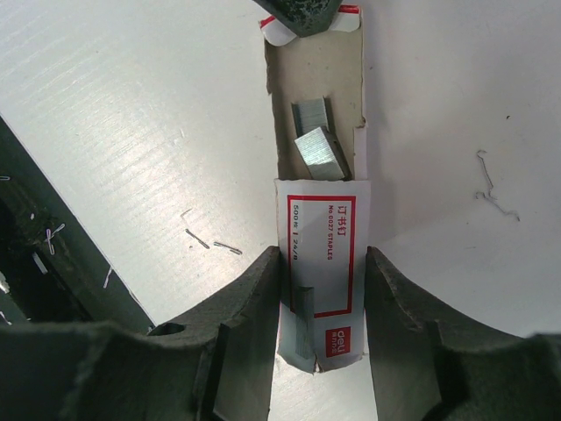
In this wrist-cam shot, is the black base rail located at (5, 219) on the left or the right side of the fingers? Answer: left
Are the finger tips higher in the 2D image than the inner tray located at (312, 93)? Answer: no
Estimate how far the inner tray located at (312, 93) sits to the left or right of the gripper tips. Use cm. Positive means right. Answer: -0.4
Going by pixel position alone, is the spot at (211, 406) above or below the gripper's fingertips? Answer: below
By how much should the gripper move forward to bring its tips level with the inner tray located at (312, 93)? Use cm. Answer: 4.7
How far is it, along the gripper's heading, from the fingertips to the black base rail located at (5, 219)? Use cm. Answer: 1.7
